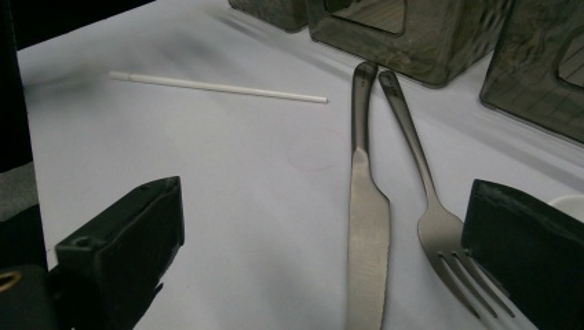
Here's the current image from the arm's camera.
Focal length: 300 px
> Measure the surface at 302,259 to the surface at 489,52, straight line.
21.7 cm
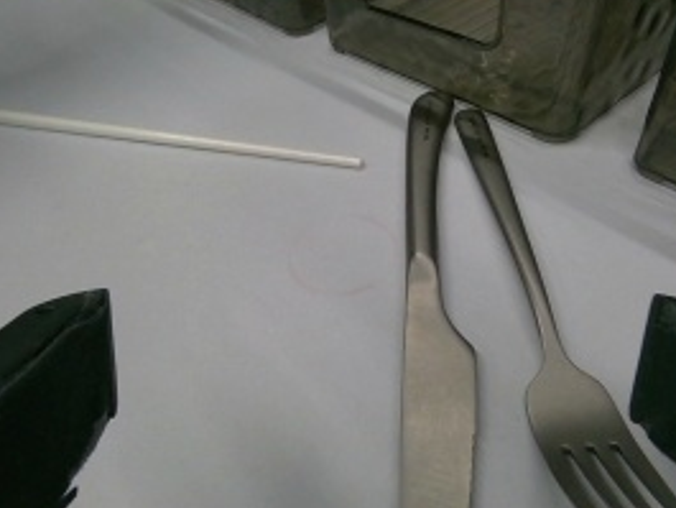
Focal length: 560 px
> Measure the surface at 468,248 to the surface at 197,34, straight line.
24.4 cm
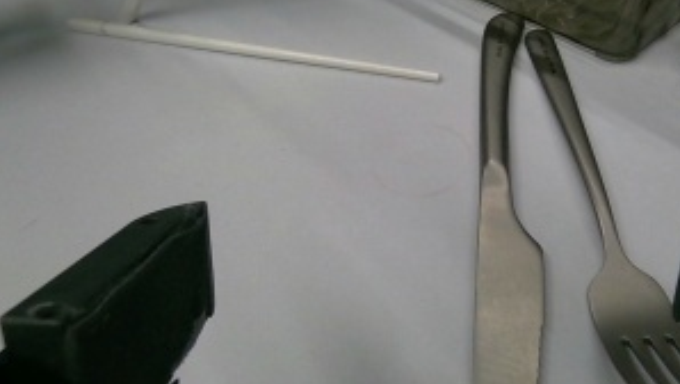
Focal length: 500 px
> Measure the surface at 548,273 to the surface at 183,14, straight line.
26.8 cm
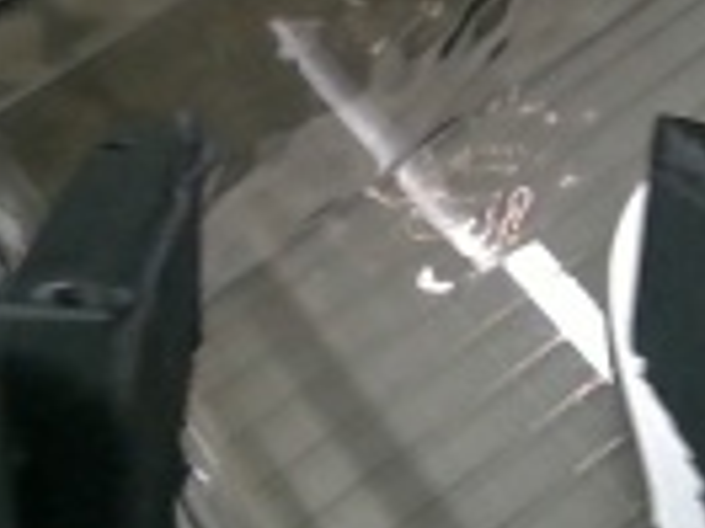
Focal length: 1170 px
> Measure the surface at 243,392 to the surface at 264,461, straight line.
1.4 cm
